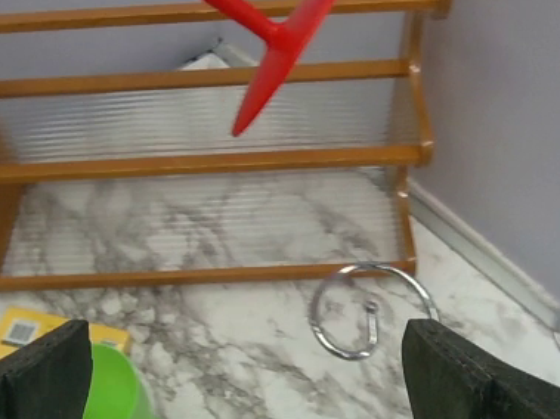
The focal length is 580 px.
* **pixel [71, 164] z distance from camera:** 22 inches
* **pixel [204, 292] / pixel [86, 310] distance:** 5 inches
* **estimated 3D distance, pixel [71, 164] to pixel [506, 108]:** 17 inches
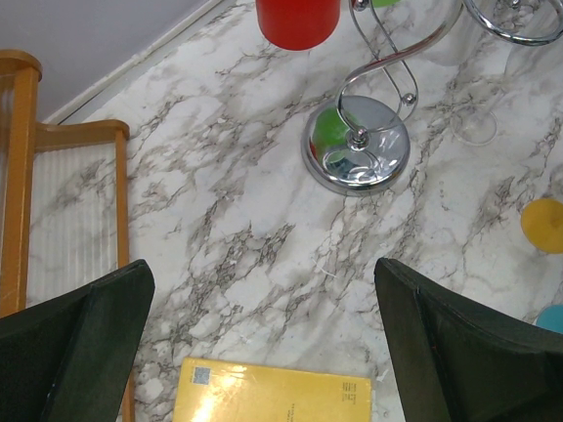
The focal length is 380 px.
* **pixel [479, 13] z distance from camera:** 7 inches
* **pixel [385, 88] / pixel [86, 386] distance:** 22 inches
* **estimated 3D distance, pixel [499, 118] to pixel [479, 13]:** 17 inches
